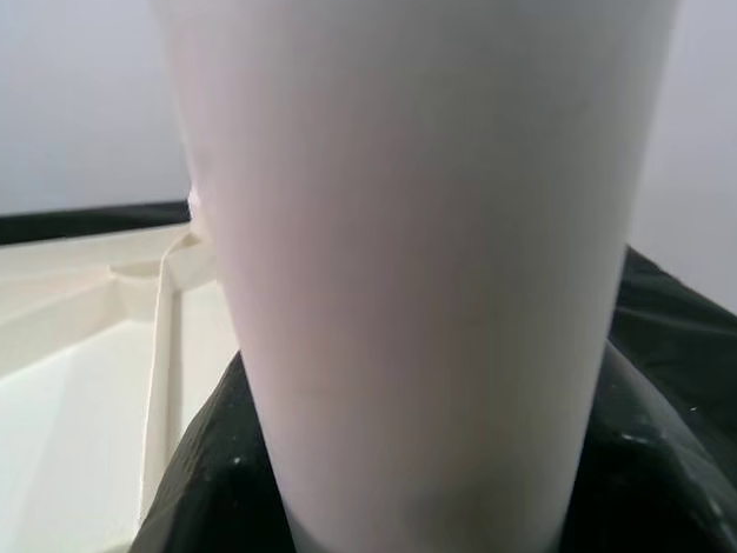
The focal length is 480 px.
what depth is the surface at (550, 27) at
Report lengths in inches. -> 1.6 in
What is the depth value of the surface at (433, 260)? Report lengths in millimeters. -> 47 mm
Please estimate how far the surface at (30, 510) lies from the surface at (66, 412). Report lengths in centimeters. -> 5.7 cm
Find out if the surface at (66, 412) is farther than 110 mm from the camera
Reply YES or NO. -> YES
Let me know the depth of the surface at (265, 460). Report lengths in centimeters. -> 5.9 cm
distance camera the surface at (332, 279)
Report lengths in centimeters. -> 4.9 cm
